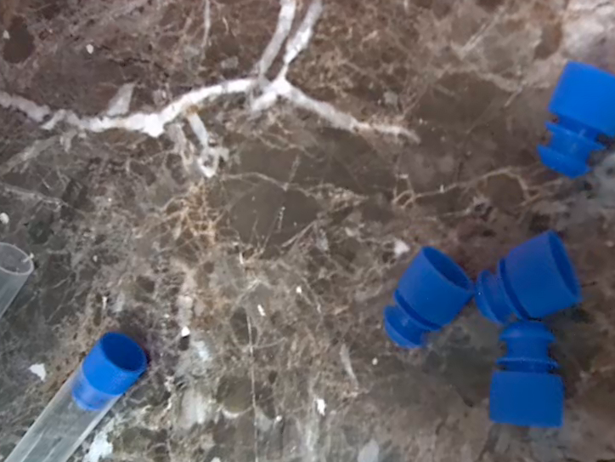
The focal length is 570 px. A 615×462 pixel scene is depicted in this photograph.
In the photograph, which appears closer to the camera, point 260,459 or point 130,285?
point 260,459

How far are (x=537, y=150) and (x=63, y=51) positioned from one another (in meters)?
0.168

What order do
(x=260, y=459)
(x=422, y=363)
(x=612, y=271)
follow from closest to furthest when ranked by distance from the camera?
1. (x=612, y=271)
2. (x=422, y=363)
3. (x=260, y=459)

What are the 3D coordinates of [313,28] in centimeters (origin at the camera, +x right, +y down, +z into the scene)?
(0.3, -5.2, 16.3)

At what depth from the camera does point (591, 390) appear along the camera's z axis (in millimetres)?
118

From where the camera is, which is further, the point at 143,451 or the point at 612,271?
the point at 143,451

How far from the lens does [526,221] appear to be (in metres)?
0.129

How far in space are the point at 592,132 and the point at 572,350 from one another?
0.045 metres

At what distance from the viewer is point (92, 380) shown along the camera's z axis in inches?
6.87

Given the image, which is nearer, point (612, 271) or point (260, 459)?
point (612, 271)

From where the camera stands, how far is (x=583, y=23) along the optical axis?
126mm

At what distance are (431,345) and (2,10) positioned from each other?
202 millimetres

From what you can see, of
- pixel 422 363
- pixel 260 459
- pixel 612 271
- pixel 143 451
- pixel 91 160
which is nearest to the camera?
pixel 612 271

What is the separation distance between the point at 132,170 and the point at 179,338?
5.4 centimetres

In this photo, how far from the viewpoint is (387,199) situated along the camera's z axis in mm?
147

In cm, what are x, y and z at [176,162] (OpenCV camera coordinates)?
(-3.9, -1.9, 18.4)

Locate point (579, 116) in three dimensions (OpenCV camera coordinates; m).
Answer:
(0.056, -0.022, 0.112)

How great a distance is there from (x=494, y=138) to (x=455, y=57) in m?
0.022

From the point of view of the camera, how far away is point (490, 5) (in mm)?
138

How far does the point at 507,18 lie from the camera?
0.135 m

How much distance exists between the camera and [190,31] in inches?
7.31

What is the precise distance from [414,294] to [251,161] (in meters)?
0.067

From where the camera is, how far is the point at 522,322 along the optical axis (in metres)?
0.118
